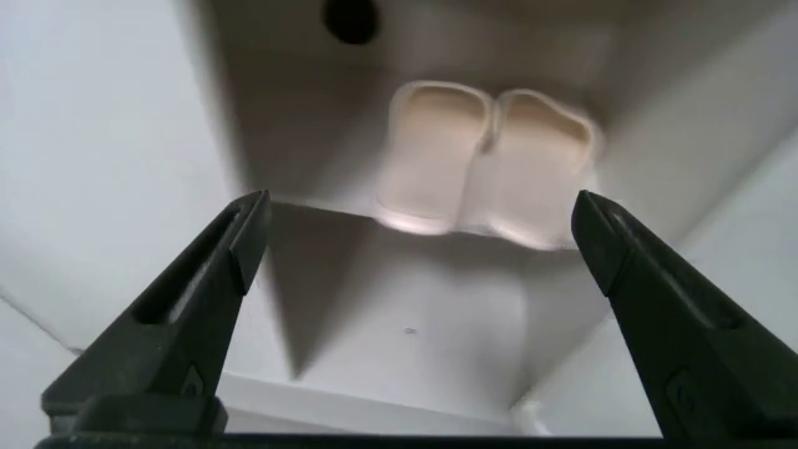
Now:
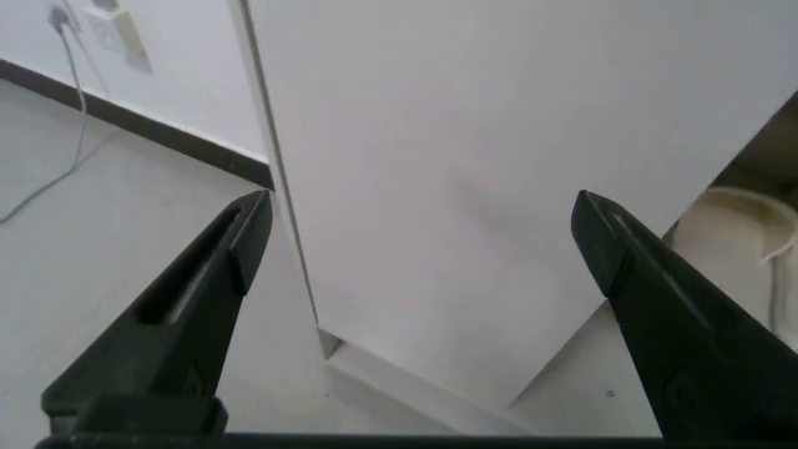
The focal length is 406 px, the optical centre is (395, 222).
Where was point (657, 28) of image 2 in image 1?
out of view
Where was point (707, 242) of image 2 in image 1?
[431, 139]
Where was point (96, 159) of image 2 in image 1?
out of view
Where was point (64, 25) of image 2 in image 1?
out of view
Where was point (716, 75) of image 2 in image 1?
out of view
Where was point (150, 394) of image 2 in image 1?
on the gripper
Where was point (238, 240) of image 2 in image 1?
on the gripper
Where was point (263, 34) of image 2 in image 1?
out of view
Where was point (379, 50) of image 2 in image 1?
out of view
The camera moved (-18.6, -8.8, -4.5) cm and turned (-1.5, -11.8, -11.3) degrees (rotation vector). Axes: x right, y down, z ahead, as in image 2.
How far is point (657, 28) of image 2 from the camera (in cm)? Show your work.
Match in image 1: out of view, so can't triangulate
Depth by eye ~ 16.7 cm
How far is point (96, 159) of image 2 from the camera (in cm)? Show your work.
Match in image 1: out of view, so can't triangulate
Depth by eye ~ 96.5 cm
